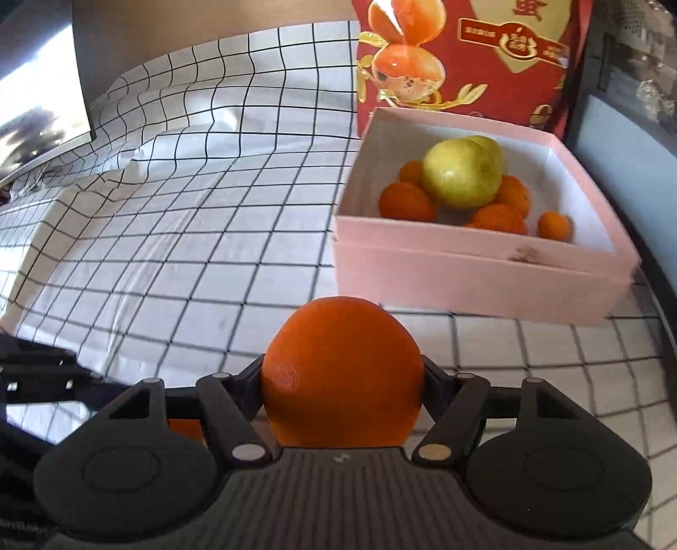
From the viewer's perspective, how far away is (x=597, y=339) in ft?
0.56

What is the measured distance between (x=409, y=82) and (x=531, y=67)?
0.13 meters

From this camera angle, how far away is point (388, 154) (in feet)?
1.02

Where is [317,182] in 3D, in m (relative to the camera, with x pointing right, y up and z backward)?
(-0.026, 0.107, -0.315)

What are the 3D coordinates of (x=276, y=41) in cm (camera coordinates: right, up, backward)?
(-9.1, 33.3, -32.7)

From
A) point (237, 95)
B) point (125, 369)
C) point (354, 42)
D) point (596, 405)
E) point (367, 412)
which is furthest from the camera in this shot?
point (237, 95)

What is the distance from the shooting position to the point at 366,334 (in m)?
0.10

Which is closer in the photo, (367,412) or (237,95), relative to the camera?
(367,412)

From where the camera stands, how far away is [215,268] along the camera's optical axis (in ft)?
0.79

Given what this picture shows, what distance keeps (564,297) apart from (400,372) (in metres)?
0.14

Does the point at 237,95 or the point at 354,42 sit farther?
the point at 237,95

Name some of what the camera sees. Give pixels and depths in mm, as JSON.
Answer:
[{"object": "red carton", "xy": [487, 55], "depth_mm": 222}, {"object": "yellow-green apple", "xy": [461, 173], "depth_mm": 207}]

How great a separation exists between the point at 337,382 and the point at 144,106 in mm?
511

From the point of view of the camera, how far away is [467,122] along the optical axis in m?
0.27

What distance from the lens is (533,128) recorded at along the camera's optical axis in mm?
260

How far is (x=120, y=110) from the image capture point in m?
0.35

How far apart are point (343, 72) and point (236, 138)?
0.560ft

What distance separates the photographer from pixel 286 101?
0.36 m
